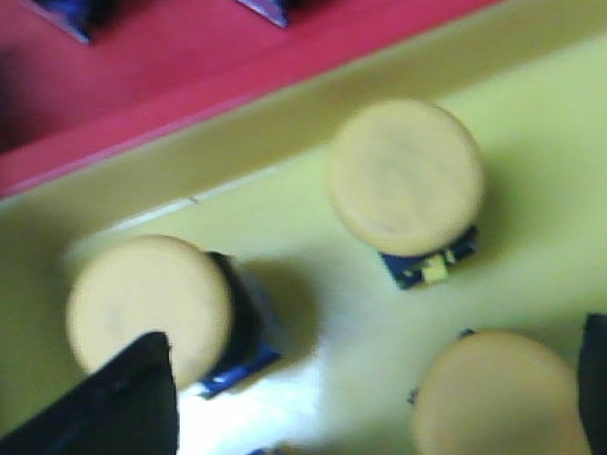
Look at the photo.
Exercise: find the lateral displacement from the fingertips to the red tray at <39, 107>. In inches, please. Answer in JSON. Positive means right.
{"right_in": -5.1}

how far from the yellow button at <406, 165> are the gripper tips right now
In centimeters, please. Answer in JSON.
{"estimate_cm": 5.6}

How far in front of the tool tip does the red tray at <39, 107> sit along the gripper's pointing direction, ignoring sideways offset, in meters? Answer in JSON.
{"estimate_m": 0.149}

